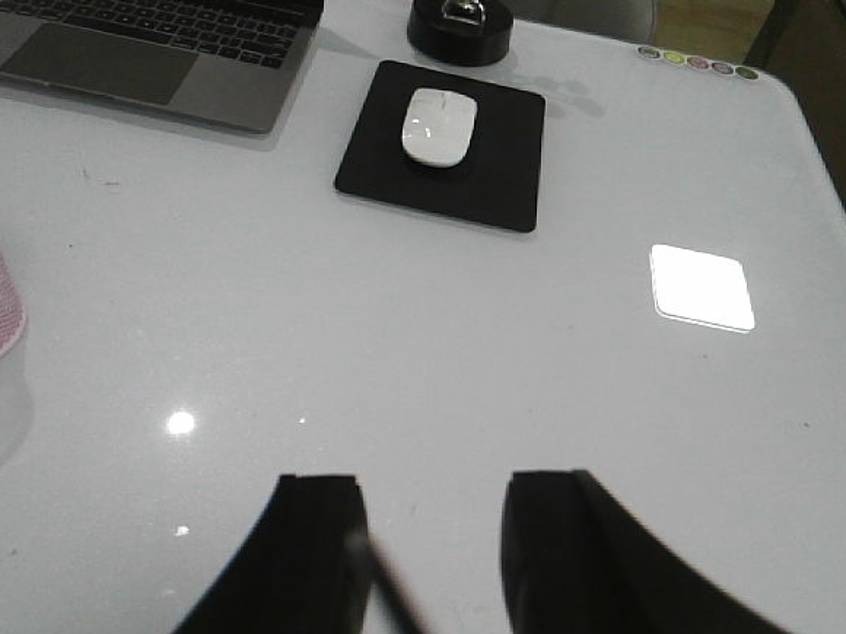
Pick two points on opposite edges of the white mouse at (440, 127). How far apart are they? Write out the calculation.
Real size ≈ 5.8 cm
Opposite edges: (404, 118), (470, 136)
Size in the image = √((470 − 404)² + (136 − 118)²) = 68 px
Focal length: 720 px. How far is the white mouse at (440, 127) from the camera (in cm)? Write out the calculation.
Distance from the camera = focal length × real size / size in the image = 720 × 5.8 / 68 = 61.4 cm
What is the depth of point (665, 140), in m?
0.687
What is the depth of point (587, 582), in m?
0.086
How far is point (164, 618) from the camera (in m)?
0.346
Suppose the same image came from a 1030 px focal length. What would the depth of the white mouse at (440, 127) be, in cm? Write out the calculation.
Distance from the camera = focal length × real size / size in the image = 1030 × 5.8 / 68 = 87.9 cm
